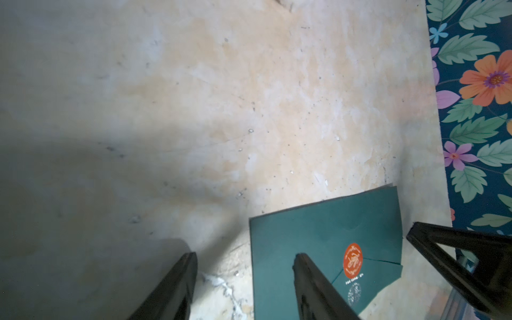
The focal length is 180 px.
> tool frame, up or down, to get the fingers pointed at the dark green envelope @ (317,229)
down
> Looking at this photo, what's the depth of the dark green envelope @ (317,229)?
5.8 in
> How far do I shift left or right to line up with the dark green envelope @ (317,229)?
2.3 in right
